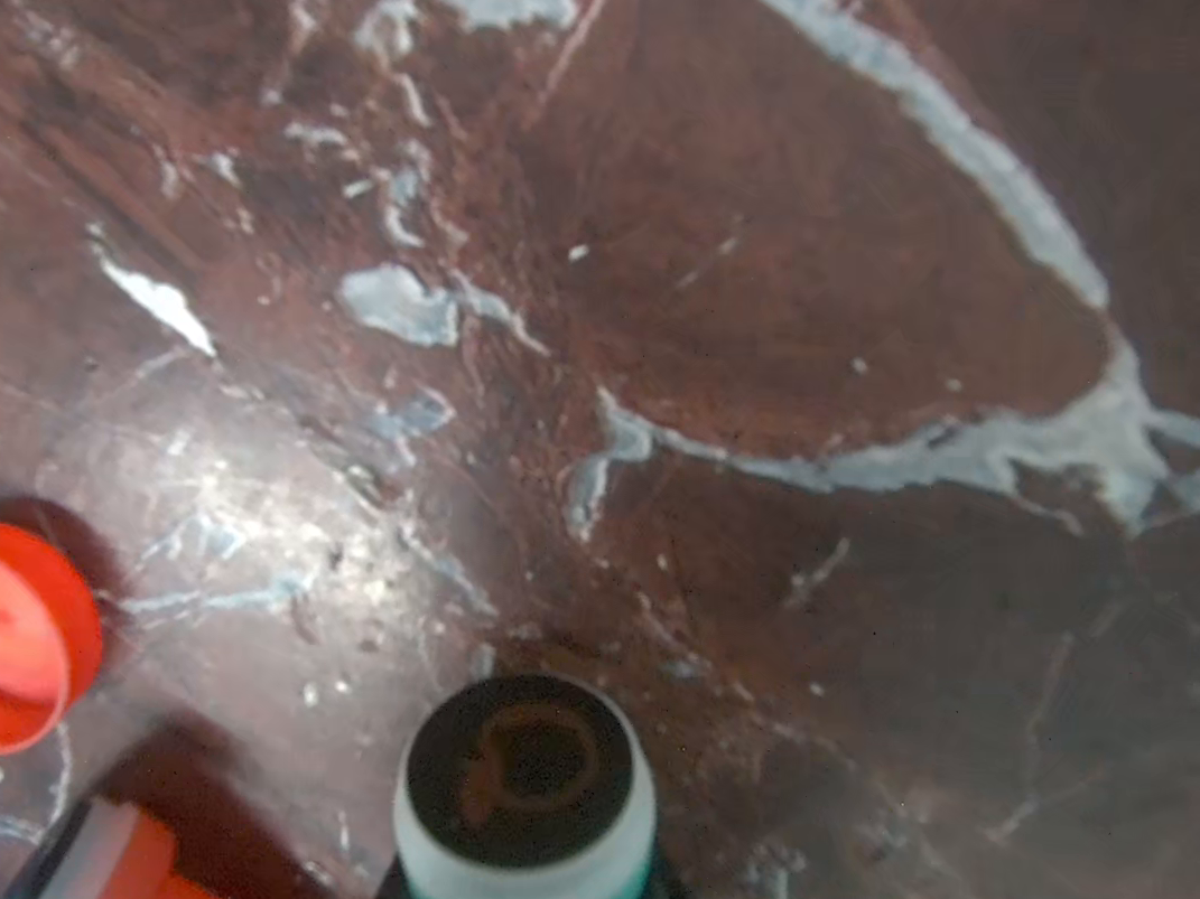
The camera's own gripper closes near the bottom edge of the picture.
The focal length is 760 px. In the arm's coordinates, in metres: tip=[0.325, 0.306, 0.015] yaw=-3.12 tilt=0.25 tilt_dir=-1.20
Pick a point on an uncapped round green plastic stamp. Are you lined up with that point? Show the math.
Uncapped round green plastic stamp: pixel (524, 868)
Where the gripper would land: (528, 876)
Gap right in the image ~ 0.001 m
Gap up in the image ~ 0.021 m
Image right, in the arm's axes = (cos(yaw), sin(yaw)) = (cos(-3.12), sin(-3.12)) = (-1.000, -0.022)
Image up, in the arm's axes = (-sin(yaw), cos(yaw)) = (0.022, -1.000)
Move = gap right * image right + gap up * image up = 0.001 * (-1.000, -0.022) + 0.021 * (0.022, -1.000) = (-0.001, -0.021) m
Target = tip + move = (0.325, 0.306) + (-0.001, -0.021) = (0.324, 0.285) m
Length of the move = sqrt((-0.001)**2 + (-0.021)**2) = 0.021 m
Lined up (within 0.02 m)? 0.021 >= 0.02, so no
